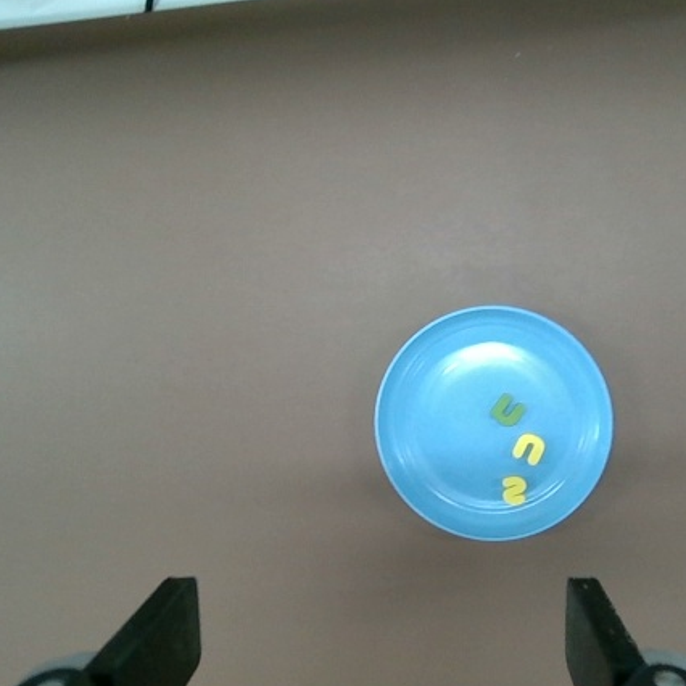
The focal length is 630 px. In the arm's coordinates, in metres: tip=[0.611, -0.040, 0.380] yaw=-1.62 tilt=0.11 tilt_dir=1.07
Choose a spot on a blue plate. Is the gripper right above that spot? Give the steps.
Blue plate: at (491, 403)
Going straight down, the gripper lands at: (456, 408)
Error right in the image ≈ 0.031 m
Error up in the image ≈ 0.005 m
Image right, in the arm's axes = (cos(yaw), sin(yaw)) = (cos(-1.62), sin(-1.62)) = (-0.049, -0.999)
Image up, in the arm's axes = (-sin(yaw), cos(yaw)) = (0.999, -0.049)
Move = error right * image right + error up * image up = 0.031 * (-0.049, -0.999) + 0.005 * (0.999, -0.049) = (0.003, -0.031) m
Target = tip + move = (0.611, -0.040) + (0.003, -0.031) = (0.614, -0.071) m
Distance to move = sqrt(0.003^2 + (-0.031)^2) = 0.031 m
Lined up (within 0.02 m)? 0.031 >= 0.02, so no
